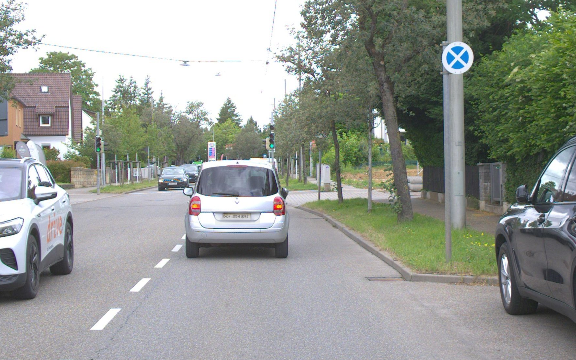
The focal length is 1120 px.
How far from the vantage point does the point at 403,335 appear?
1020 cm

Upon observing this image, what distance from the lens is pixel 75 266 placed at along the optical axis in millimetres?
15813

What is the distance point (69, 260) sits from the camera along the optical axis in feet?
47.6

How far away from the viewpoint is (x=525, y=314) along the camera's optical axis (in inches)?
428

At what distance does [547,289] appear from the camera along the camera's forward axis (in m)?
11.6

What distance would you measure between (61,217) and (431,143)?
25.3 meters

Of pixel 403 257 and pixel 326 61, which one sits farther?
pixel 326 61

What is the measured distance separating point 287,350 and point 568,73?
12.0m

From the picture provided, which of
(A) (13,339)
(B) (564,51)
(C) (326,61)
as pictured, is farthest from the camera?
(C) (326,61)

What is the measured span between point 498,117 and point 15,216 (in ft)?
47.2

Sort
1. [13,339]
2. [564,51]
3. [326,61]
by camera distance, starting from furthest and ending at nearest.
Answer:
[326,61]
[564,51]
[13,339]

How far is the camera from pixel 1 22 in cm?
2938

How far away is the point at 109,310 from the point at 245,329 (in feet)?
7.06

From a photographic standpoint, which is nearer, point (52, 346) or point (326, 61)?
point (52, 346)

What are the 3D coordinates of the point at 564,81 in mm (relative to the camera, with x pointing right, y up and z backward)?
(5010, 1772, -20233)

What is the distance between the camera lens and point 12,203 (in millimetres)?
13374

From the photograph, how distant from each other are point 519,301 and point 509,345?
1418 mm

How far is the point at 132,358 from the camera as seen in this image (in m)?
9.15

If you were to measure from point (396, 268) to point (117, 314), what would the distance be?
6023 millimetres

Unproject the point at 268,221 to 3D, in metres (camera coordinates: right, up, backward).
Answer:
(-0.30, -0.63, -17.05)

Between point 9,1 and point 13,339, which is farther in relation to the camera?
point 9,1

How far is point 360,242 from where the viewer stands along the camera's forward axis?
22.1m

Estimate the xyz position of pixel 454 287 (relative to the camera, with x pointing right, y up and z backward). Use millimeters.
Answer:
(2072, -1333, -13948)
